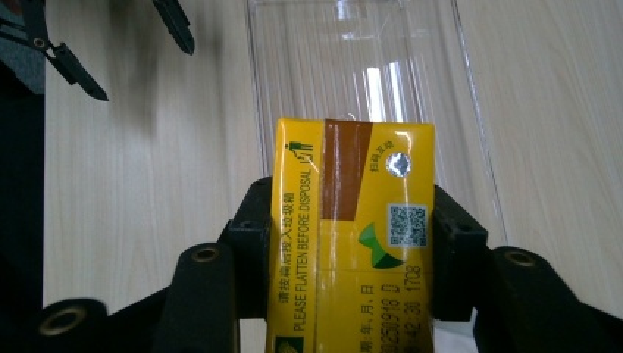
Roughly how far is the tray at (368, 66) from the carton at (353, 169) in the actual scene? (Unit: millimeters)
around 250 mm
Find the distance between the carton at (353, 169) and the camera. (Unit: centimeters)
around 7.9 cm
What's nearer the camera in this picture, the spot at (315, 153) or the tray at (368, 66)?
the spot at (315, 153)
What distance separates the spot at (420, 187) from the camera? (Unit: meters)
around 0.079 m
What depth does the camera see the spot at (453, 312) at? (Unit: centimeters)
around 7.5 cm
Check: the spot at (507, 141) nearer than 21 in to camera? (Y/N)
Y
